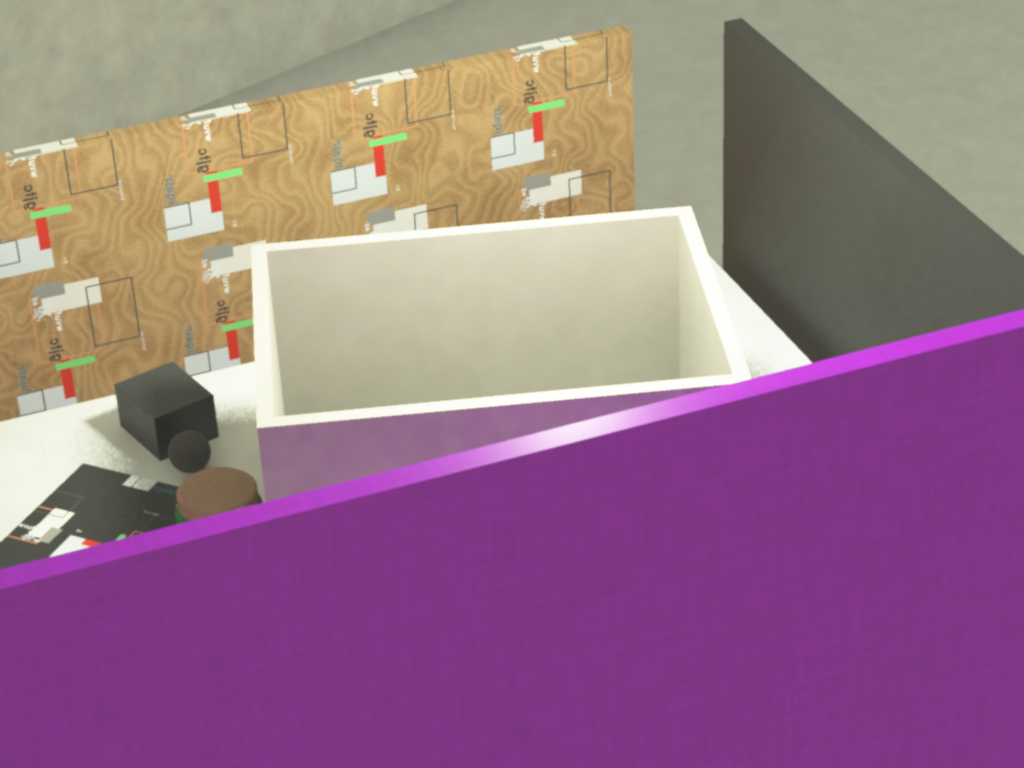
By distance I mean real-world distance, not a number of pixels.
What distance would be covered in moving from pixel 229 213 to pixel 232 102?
2.406 metres

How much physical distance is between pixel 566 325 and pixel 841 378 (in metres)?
0.642

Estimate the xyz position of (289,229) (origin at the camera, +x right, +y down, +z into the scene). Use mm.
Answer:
(-241, -167, 2643)

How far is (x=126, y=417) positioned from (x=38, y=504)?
133 mm

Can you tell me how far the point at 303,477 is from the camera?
6.479ft

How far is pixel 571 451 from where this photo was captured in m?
1.590

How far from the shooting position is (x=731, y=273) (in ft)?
8.535

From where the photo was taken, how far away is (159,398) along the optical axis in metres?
2.306

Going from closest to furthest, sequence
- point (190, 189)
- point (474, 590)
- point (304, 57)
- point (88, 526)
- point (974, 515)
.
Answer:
point (474, 590) → point (974, 515) → point (88, 526) → point (190, 189) → point (304, 57)

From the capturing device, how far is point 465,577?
5.281 feet

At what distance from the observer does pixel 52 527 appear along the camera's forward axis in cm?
217.3

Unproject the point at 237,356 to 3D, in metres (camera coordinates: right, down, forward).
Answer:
(-0.304, -0.030, 2.699)

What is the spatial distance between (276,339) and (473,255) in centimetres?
19.8

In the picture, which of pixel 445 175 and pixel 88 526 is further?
pixel 445 175

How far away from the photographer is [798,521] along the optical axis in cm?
169.6

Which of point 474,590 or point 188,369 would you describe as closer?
point 474,590

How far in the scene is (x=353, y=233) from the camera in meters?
2.676
